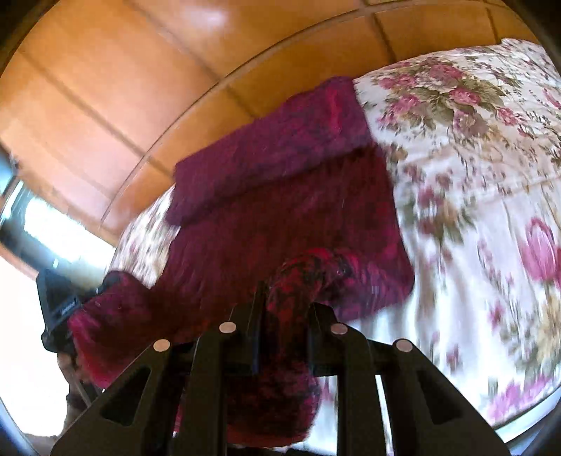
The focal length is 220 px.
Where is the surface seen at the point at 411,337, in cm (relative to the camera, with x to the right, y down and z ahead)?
(9.5, 7.4, 11.9)

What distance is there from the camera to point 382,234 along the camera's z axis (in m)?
0.151

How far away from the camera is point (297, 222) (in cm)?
21.6

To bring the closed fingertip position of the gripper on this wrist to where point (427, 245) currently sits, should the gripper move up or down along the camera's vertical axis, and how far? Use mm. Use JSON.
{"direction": "up", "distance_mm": 27}

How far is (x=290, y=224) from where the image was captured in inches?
8.69

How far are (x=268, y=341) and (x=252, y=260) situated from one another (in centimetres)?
14.8

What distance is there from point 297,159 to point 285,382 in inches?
9.03

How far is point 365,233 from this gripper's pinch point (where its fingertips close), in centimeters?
8.4

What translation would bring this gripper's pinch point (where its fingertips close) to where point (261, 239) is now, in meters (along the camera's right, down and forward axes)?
(-0.019, -0.030, 0.108)

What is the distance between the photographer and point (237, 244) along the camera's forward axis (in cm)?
26.1

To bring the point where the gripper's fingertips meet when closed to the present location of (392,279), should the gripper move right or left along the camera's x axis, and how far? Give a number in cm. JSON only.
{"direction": "right", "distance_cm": 7.5}

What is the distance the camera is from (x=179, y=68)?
0.377 metres

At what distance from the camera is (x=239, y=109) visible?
0.492 meters

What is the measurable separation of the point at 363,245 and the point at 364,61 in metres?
0.463

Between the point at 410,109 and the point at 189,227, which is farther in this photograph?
the point at 189,227

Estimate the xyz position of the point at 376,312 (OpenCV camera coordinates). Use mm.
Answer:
(72, 58, 140)

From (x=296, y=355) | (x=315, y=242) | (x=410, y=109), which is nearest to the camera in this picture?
(x=296, y=355)

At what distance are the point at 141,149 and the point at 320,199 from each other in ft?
2.221

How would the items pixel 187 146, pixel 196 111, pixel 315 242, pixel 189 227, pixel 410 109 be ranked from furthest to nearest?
pixel 187 146 > pixel 196 111 > pixel 189 227 > pixel 410 109 > pixel 315 242

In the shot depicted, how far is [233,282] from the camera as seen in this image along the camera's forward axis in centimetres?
23.1

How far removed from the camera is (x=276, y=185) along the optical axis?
0.270m

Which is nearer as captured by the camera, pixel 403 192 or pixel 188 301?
pixel 403 192

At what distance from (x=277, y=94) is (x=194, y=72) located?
0.728ft

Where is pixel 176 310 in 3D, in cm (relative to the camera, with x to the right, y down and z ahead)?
(-14.2, 10.9, 26.5)

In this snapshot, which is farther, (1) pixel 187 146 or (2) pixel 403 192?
(1) pixel 187 146

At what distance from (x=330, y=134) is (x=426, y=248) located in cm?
15.7

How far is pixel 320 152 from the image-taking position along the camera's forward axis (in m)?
0.226
